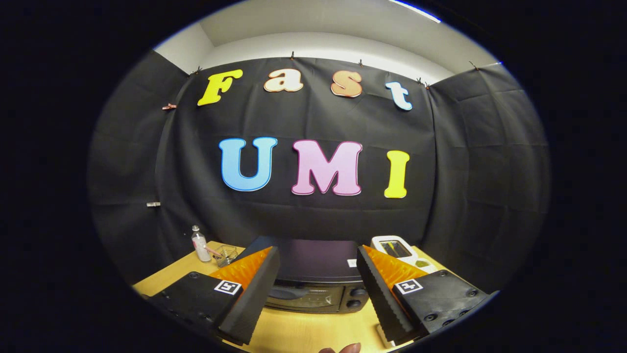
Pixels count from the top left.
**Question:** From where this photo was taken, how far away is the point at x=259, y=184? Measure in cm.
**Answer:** 76.8cm

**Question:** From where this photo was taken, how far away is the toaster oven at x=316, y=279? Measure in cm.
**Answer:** 26.0cm

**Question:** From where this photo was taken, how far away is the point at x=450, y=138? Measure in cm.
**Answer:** 77.5cm

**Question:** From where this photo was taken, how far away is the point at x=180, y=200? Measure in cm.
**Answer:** 67.5cm

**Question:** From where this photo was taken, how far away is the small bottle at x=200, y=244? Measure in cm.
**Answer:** 44.3cm

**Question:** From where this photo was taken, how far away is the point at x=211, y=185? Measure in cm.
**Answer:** 72.8cm

